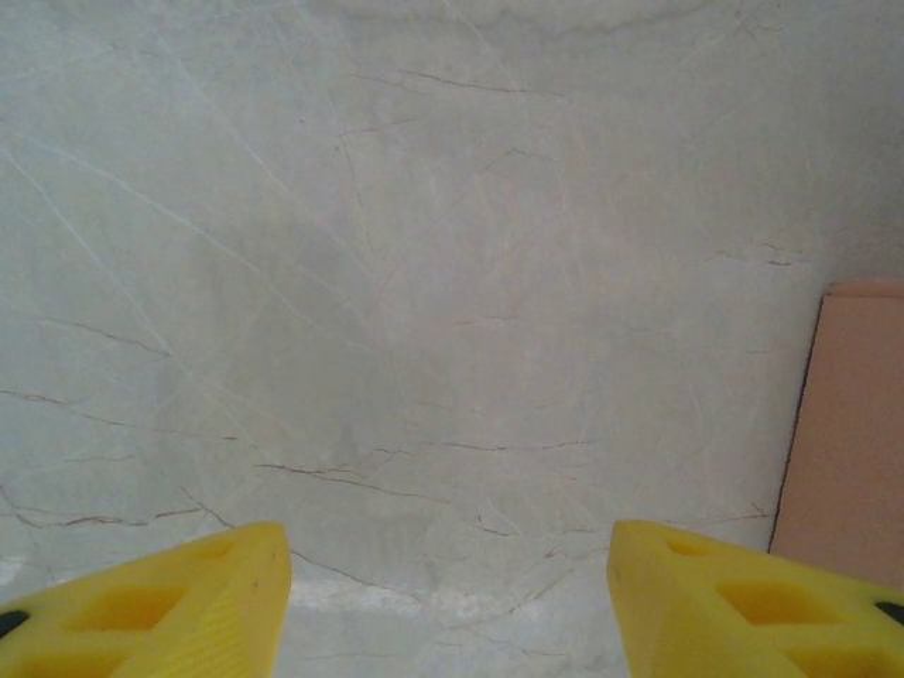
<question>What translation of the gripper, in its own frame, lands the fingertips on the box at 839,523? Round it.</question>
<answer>Move 0.12 m to the right, 0.05 m down and 0.05 m forward.</answer>
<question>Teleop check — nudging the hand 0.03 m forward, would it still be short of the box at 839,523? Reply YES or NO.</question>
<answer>YES</answer>
